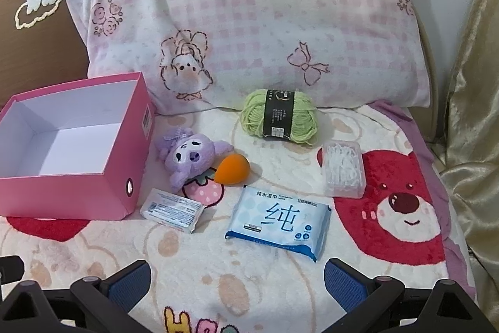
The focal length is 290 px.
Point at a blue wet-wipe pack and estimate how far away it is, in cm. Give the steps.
Location: (278, 220)
Endpoints: (233, 209), (326, 234)
Size in the image = √((326 - 233)² + (234 - 209)²) = 96 px
Real size ≈ 12.5 cm
Depth = focal length × real size / size in the image = 290 × 12.5 / 96 = 37.8 cm
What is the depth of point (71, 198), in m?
0.34
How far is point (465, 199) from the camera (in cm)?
58.1
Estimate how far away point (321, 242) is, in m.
0.35
